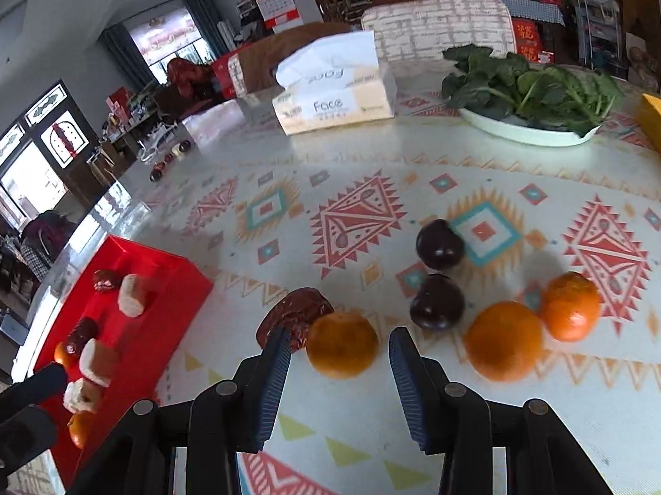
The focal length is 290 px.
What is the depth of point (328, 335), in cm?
12.1
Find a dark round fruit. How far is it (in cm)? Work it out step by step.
Location: (437, 308)
Edge pixels: (425, 329), (452, 281)
Size in pixels = sqrt((452 - 425)^2 + (329 - 281)^2) = 55 px
Physical size: about 2.6 cm
Distance = focal length * physical size / size in pixels = 290 * 2.6 / 55 = 13.7 cm
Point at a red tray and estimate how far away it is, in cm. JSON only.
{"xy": [148, 340], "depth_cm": 16.4}
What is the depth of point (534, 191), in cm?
17.0
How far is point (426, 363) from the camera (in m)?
0.090
